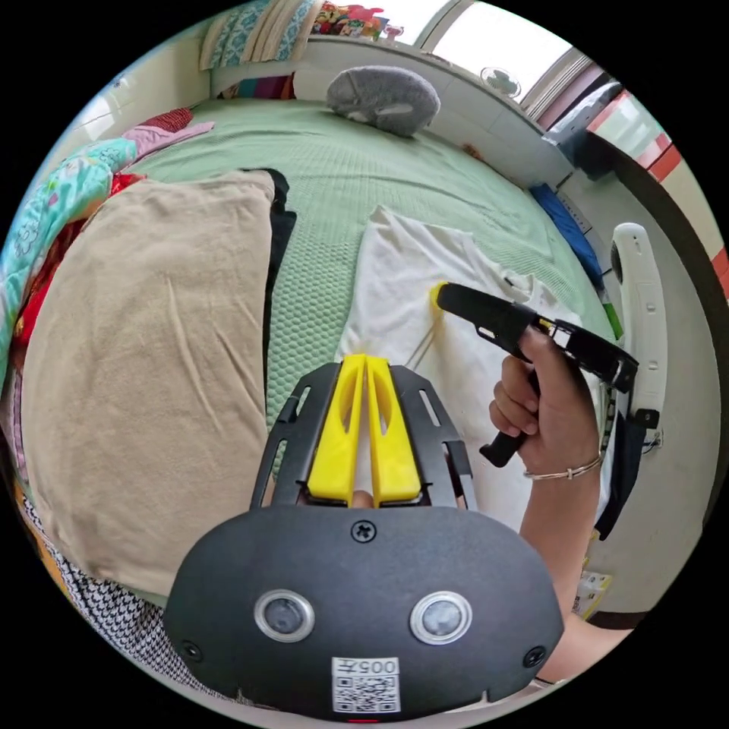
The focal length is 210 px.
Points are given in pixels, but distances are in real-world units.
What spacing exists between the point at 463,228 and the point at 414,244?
0.561 feet

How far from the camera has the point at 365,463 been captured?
17.1 centimetres

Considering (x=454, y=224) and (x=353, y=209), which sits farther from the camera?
(x=454, y=224)

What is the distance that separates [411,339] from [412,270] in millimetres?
89

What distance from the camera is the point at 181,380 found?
0.309 feet

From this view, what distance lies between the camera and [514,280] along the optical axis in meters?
0.299

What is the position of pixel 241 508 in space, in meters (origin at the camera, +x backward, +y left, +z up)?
(-0.103, 0.078, -0.086)

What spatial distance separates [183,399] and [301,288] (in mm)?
140

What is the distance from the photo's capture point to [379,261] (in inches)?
8.53

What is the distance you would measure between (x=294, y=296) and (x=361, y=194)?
0.219 metres

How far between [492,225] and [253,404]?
0.564m

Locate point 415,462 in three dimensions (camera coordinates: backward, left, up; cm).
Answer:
(-7.1, -1.7, -3.3)

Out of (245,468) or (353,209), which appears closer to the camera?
(245,468)

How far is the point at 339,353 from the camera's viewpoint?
18.2 cm

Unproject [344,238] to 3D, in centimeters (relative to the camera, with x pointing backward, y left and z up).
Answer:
(-22.2, 2.7, 15.4)

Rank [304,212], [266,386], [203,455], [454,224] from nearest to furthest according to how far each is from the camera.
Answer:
[203,455] < [266,386] < [304,212] < [454,224]

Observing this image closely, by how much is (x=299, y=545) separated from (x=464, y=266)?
33.3 centimetres

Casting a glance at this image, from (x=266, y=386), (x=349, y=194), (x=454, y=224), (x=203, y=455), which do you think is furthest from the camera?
(x=454, y=224)

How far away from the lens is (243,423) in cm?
11.1

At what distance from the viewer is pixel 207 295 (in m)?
0.104

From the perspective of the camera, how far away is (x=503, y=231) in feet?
1.274

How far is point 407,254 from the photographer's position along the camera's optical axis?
0.234 m

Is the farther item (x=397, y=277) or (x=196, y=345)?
(x=397, y=277)
